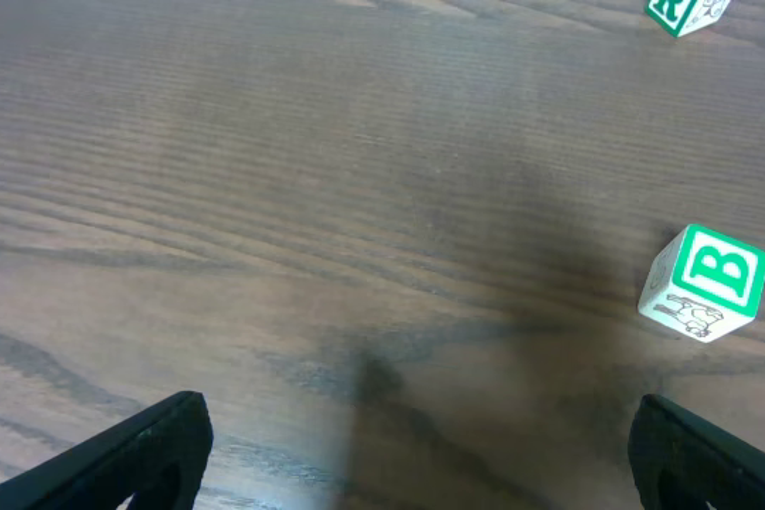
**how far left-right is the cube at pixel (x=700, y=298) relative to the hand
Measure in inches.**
It comes to 4.0in right.

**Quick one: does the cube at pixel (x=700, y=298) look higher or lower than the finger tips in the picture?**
In the picture, the cube at pixel (x=700, y=298) appears higher than the finger tips.

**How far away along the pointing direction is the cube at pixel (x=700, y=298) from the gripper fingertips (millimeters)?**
68mm more.

